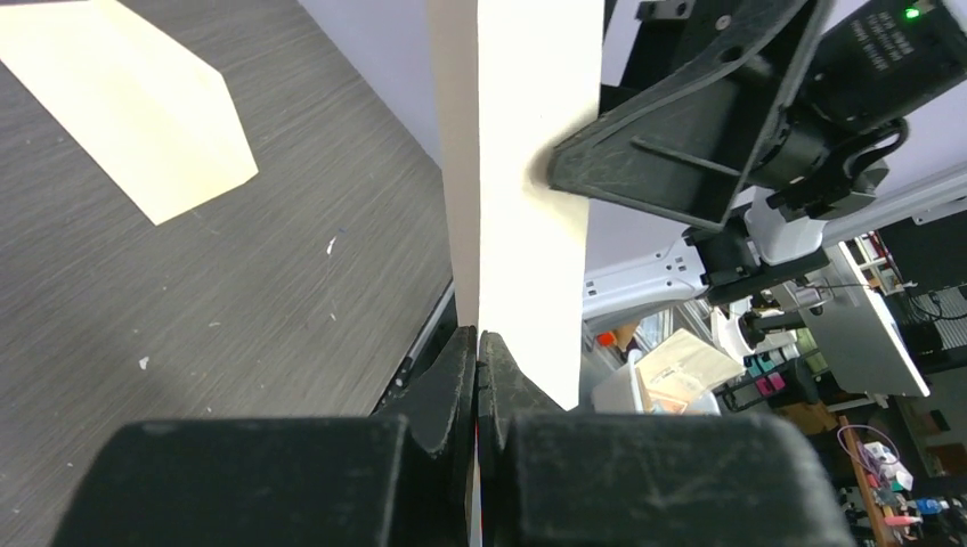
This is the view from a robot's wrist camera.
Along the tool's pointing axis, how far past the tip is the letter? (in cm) 6.0 centimetres
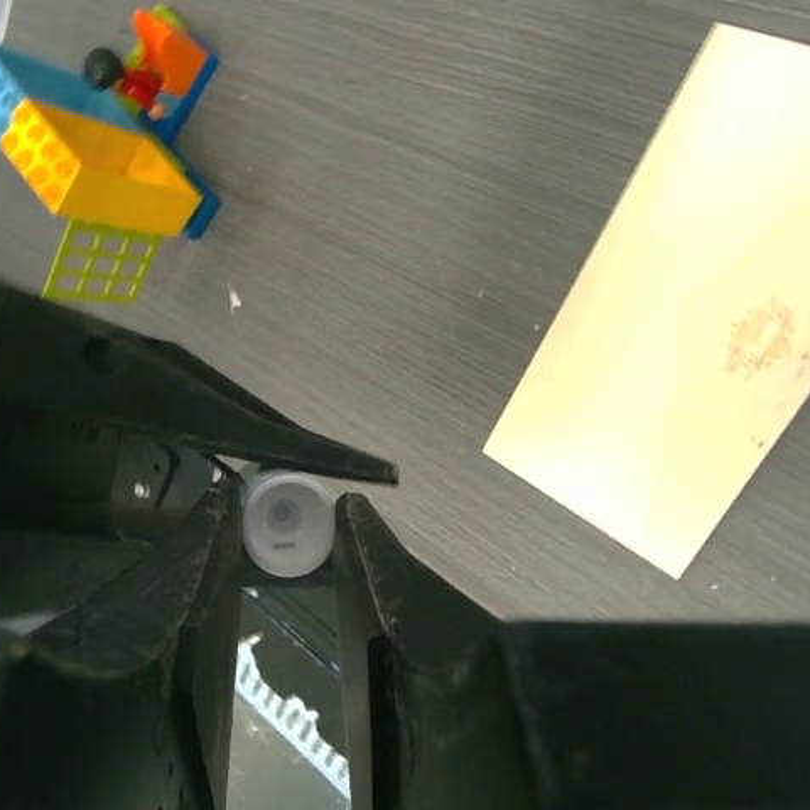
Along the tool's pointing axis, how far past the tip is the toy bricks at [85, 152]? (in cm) 28.9 centimetres
